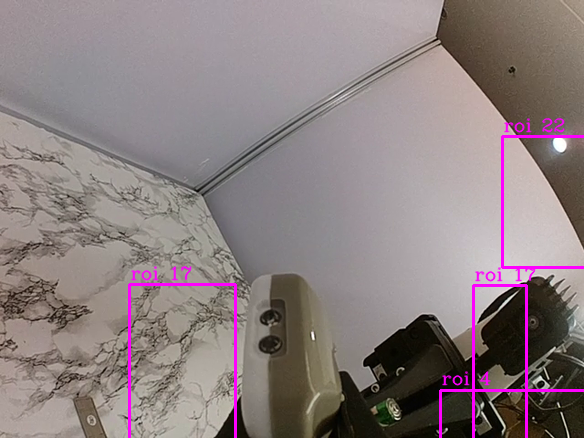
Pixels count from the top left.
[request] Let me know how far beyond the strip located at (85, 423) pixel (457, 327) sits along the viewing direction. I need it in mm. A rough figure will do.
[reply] 535
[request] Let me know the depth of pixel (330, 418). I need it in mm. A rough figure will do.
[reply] 62
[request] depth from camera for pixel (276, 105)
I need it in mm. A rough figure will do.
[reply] 802
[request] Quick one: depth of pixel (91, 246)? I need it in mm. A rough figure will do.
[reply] 375
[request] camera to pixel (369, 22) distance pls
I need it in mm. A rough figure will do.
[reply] 668
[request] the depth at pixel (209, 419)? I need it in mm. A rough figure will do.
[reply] 380
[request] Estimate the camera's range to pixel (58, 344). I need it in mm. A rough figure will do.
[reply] 244
